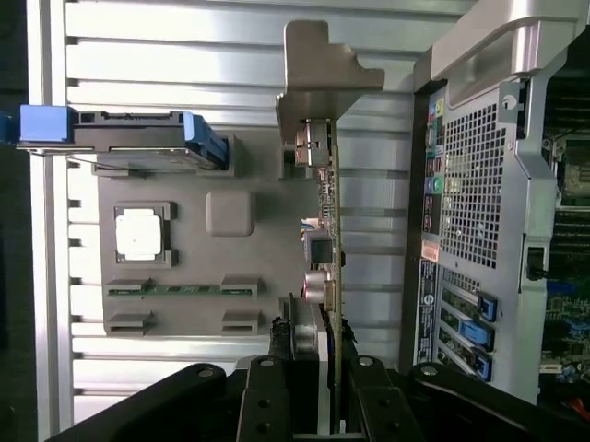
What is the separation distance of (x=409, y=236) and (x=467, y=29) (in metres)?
0.184

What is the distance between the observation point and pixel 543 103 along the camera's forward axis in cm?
21.8

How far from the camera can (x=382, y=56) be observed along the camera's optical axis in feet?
1.182

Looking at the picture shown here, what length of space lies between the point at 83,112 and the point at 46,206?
206 millimetres

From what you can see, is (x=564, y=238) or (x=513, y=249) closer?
(x=513, y=249)

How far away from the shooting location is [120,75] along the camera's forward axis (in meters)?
0.357

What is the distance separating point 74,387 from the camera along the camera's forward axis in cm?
38.2

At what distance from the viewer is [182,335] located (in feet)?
1.212

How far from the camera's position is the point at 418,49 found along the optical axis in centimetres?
36.0

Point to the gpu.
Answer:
(330, 230)

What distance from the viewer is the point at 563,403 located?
35.3 cm

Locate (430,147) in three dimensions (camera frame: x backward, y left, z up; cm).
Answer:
(-34.3, -12.9, 7.4)

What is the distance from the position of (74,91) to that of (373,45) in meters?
0.302

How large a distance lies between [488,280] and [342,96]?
19.8cm

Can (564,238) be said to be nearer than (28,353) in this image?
Yes

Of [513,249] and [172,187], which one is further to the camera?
[172,187]

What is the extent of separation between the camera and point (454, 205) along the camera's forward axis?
298 millimetres

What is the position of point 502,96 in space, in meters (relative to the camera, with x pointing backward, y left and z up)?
(-0.217, -0.126, 0.078)
